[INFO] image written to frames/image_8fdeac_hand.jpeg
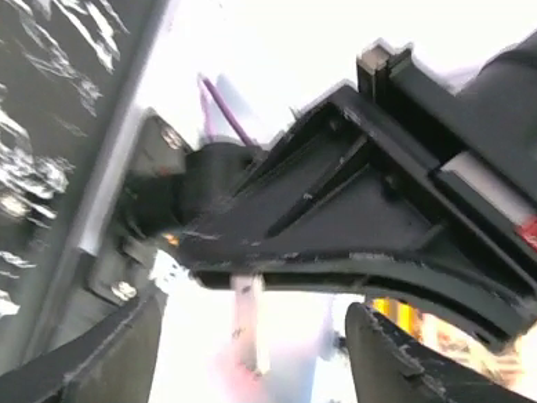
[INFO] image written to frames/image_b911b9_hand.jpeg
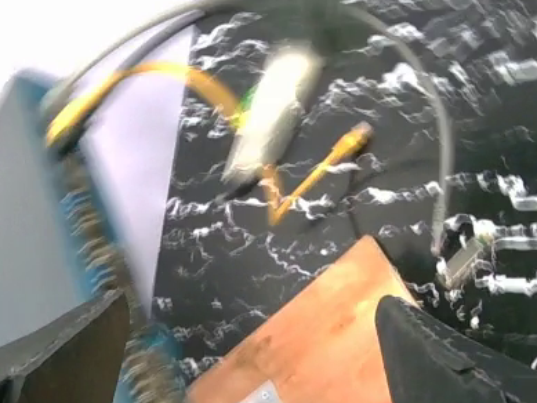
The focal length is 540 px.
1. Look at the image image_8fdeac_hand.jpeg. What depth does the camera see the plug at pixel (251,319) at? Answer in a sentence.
The estimated depth of the plug at pixel (251,319) from the camera is 7.7in.
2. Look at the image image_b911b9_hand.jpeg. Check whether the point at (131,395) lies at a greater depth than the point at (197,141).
No
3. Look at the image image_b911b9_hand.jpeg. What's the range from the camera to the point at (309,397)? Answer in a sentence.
Looking through the camera, the point at (309,397) is about 20.4in away.
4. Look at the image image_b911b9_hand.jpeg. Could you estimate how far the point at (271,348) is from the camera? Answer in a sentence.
The camera depth at the point at (271,348) is 22.2in.
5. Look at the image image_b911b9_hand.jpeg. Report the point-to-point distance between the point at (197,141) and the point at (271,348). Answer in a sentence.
Taking depth into account, the point at (197,141) and the point at (271,348) are 12.9in apart.
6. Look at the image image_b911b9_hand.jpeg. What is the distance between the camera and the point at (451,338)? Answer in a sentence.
Relative to the camera, the point at (451,338) sits at a depth of 4.3in.
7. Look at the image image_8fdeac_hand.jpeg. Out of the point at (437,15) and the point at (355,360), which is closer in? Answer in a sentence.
Of the point at (437,15) and the point at (355,360), the lower depth value goes to the point at (355,360).
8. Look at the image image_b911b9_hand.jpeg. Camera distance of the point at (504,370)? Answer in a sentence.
Relative to the camera, the point at (504,370) sits at a depth of 3.6in.
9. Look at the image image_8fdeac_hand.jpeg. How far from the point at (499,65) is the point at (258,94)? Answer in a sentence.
The distance from the point at (258,94) to the point at (499,65) is 22.7in.
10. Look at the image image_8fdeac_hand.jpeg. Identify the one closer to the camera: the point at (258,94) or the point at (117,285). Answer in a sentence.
Of the two, the point at (258,94) and the point at (117,285), the one nearest the camera is the point at (117,285).
